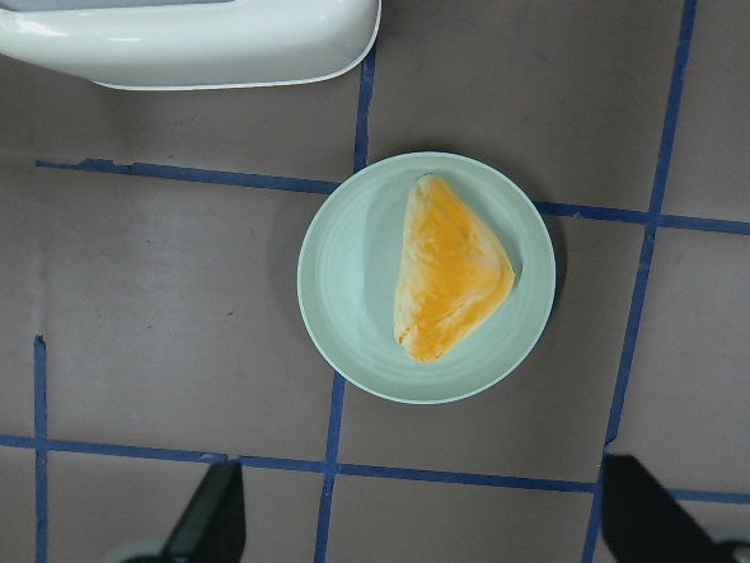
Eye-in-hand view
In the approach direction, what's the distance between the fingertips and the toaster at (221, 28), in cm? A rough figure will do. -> 14 centimeters or so.
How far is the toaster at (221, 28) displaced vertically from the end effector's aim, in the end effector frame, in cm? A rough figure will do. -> 16 centimeters up.
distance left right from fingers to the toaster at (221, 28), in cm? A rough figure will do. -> From here, 9 centimeters to the left.
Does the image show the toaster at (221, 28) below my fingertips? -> No.
